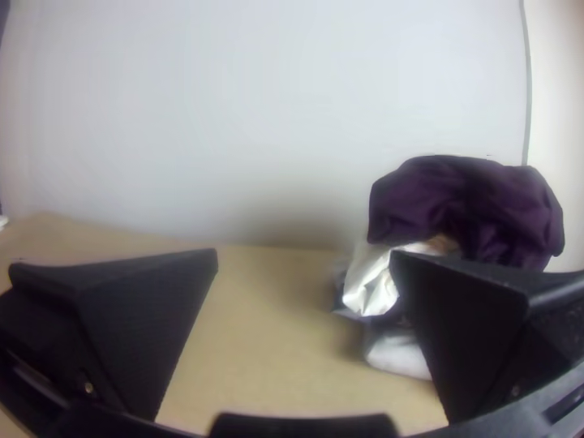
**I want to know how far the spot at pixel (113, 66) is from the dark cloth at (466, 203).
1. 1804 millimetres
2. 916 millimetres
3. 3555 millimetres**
2

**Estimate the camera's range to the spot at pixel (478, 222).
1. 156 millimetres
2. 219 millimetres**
2

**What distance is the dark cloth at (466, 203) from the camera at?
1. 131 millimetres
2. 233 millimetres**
2

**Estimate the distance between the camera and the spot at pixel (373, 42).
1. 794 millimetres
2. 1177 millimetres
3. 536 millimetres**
3

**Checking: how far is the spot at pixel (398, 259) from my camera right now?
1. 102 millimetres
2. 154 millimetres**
1

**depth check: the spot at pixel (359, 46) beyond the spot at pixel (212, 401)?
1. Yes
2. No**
1

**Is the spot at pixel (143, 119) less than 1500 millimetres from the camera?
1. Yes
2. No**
1

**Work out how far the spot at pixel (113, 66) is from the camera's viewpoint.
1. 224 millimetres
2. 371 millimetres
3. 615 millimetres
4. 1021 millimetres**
3

